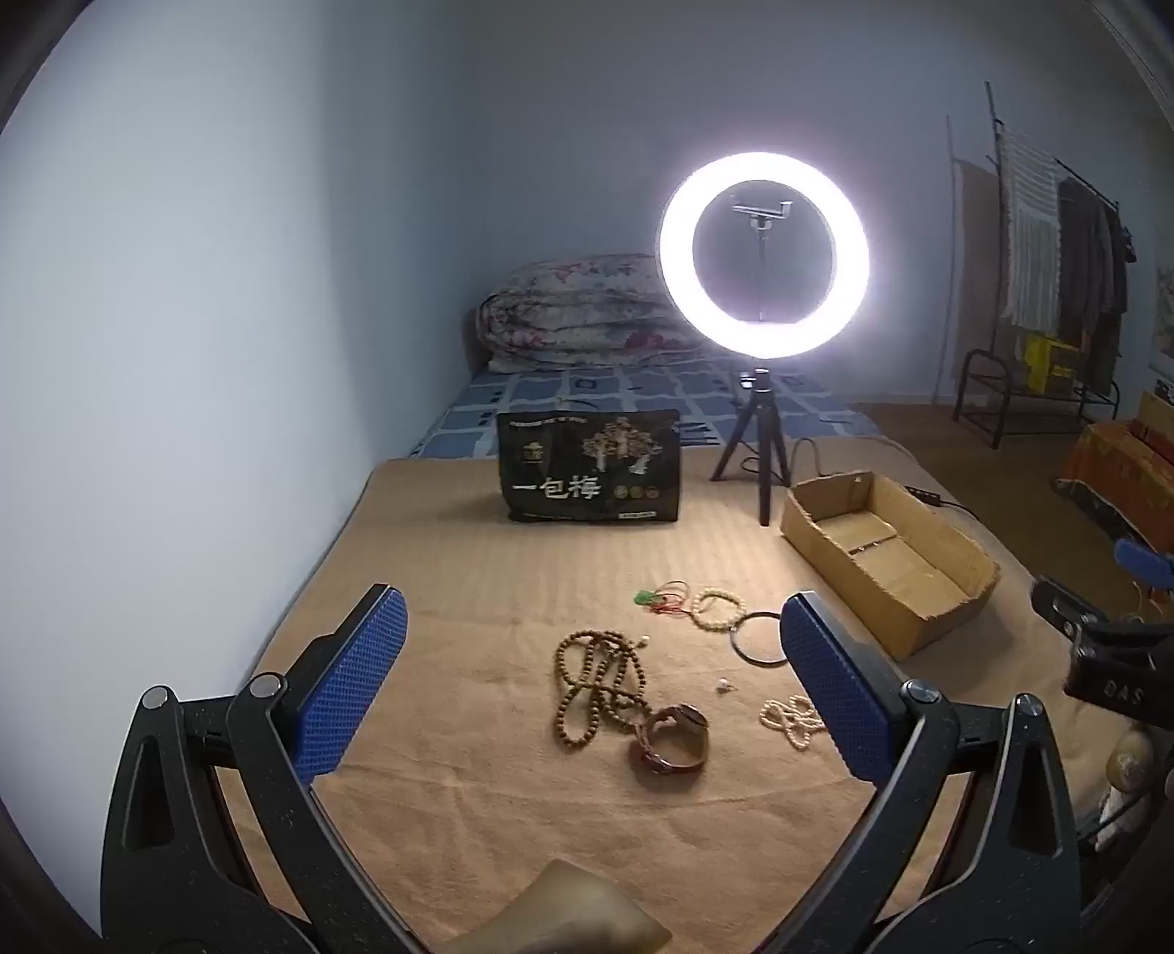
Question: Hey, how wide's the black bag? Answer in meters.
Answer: ~0.143 m

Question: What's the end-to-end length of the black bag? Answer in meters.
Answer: ~0.231 m

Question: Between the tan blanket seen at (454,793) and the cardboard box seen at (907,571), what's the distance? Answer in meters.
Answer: ~0.531 m

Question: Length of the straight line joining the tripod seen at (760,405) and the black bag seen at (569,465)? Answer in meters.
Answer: ~0.265 m

